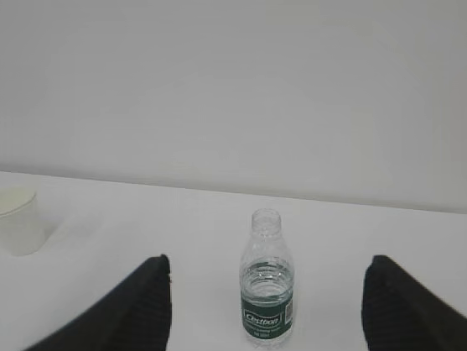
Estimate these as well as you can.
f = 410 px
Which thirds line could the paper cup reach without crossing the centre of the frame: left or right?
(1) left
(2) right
1
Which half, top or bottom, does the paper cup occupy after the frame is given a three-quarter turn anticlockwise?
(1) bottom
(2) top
2
